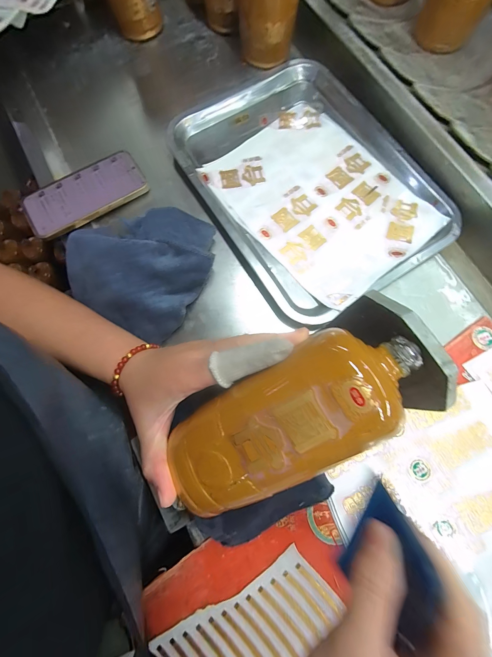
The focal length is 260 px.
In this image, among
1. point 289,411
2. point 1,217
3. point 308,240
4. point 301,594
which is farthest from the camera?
point 1,217

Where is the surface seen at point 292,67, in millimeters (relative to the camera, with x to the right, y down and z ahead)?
(70, -394, 393)

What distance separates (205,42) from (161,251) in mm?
426

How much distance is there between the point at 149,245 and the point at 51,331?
0.13 metres

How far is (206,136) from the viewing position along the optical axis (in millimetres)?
380

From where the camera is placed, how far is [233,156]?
0.37 metres

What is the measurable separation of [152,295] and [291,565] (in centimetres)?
30.6

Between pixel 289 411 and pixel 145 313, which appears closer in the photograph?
pixel 289 411

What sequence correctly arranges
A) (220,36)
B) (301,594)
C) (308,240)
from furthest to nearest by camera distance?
(220,36) > (308,240) > (301,594)

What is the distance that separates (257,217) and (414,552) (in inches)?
13.68

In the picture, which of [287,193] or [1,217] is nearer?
[287,193]

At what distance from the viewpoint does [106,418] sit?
22.7cm

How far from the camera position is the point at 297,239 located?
0.34 meters

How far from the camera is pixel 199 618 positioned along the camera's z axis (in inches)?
9.52

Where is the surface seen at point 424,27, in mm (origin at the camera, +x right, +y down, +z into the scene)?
(250, -421, 364)

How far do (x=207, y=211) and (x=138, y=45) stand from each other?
356 millimetres

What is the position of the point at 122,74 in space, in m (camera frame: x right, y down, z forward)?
(-0.198, -0.408, 0.418)

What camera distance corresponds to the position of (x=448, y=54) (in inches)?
14.71

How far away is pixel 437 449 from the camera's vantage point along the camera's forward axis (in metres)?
0.27

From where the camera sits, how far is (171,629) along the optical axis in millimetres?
242

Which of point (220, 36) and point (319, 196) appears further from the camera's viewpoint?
point (220, 36)

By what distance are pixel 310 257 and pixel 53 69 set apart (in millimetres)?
540

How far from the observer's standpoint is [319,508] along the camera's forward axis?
26.4 cm
